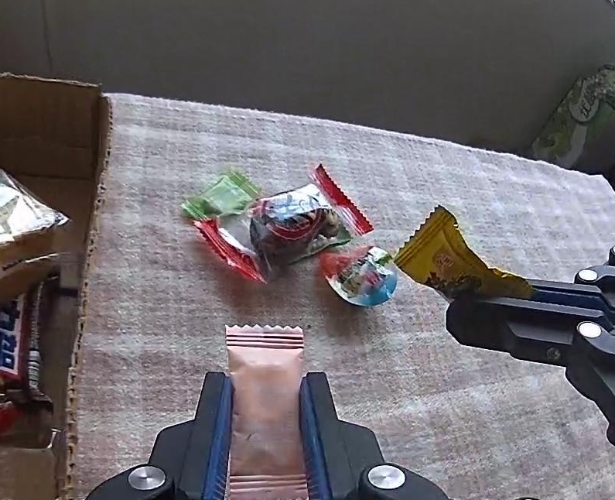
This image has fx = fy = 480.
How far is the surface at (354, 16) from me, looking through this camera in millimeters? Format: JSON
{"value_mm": 690}
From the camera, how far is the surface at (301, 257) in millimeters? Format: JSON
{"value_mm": 269}
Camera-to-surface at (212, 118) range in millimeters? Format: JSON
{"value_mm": 335}
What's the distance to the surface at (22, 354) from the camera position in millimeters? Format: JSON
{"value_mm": 164}
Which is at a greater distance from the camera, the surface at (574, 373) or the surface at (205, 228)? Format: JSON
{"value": "surface at (205, 228)"}
